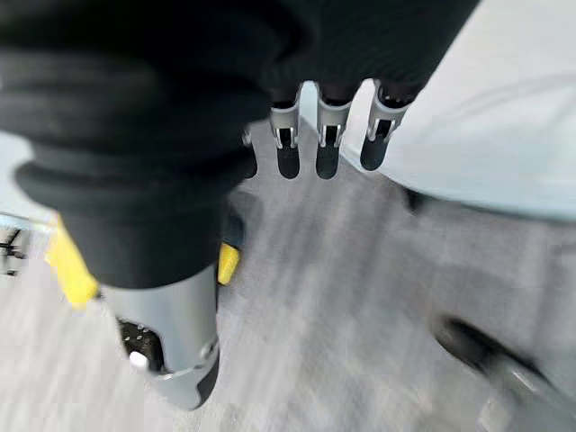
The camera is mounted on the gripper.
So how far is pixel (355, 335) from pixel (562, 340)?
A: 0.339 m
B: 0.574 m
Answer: A
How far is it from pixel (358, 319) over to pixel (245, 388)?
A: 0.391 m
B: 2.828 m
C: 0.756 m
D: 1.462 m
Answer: A
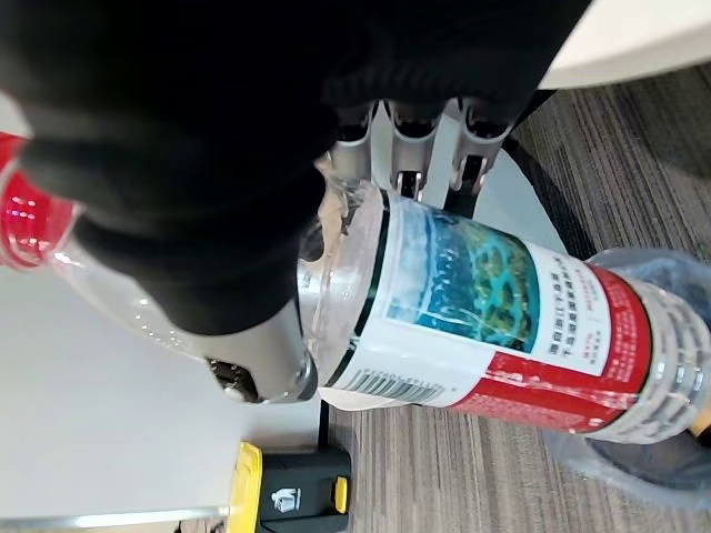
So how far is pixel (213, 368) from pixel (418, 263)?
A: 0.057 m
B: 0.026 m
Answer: A
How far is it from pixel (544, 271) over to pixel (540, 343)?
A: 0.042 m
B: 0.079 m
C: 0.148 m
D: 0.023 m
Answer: D
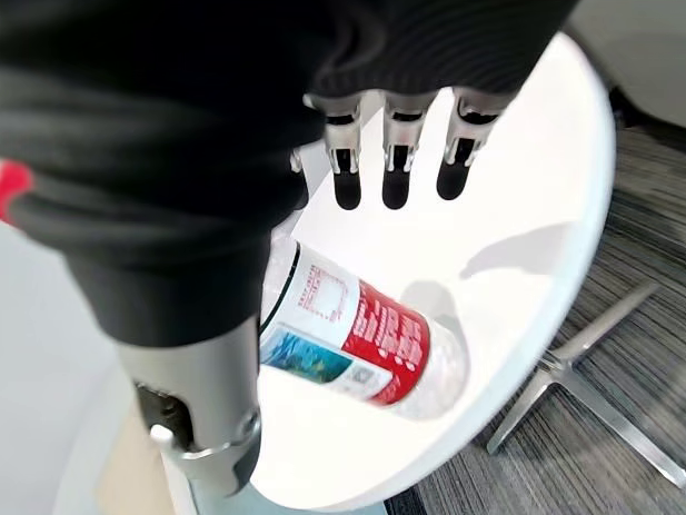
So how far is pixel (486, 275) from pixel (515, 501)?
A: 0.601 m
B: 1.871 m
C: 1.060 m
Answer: A
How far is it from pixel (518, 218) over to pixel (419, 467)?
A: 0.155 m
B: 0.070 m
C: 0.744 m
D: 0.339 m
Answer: A
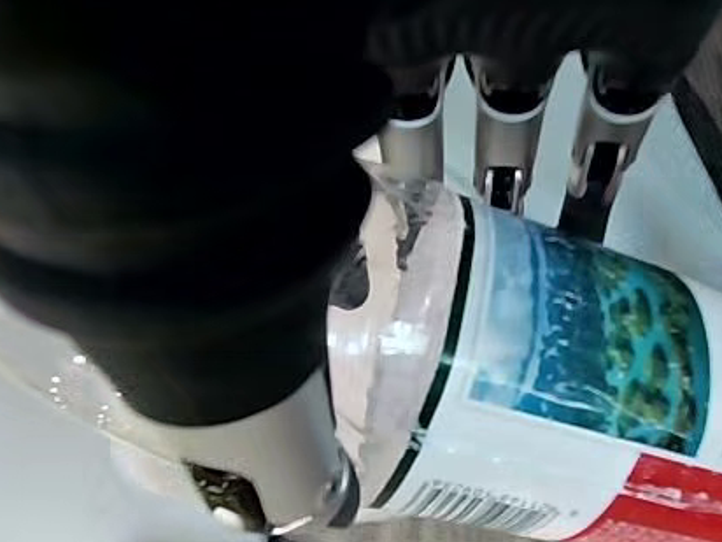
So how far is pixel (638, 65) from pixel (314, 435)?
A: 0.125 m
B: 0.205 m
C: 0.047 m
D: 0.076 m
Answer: D
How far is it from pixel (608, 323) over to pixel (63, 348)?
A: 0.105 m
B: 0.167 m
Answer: A
